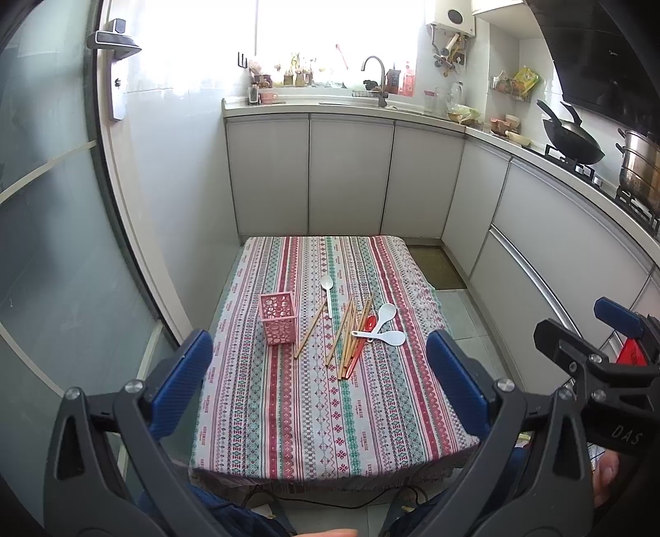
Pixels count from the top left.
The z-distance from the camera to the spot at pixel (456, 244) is 119.0 cm.
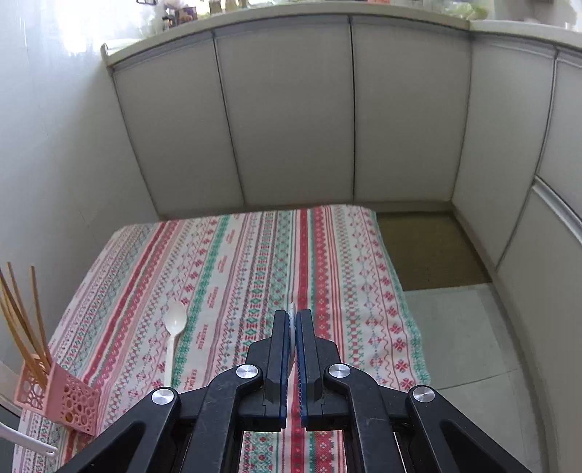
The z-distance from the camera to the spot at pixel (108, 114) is 57.2 cm.
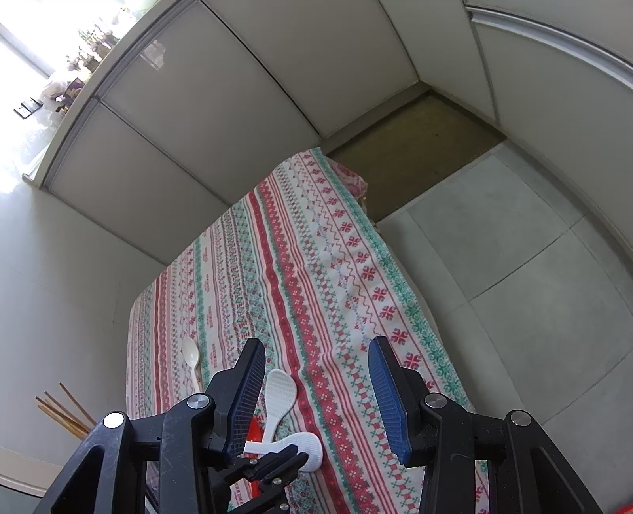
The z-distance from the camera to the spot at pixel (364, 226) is 34.6 cm.
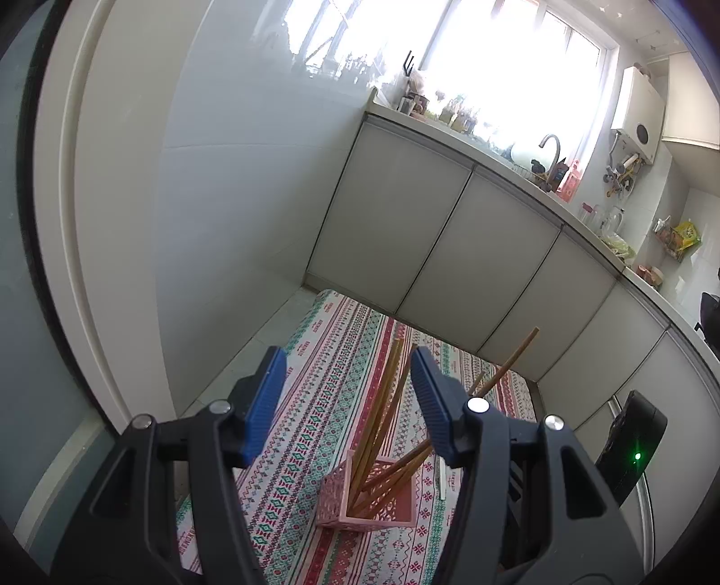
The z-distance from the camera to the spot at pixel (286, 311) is 90.9 cm.
